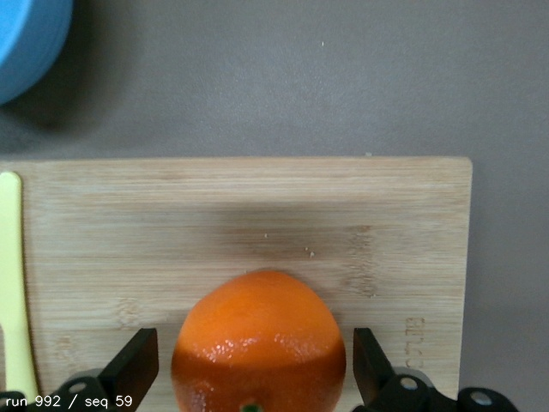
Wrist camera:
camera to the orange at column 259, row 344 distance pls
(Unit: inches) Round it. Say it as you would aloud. five inches
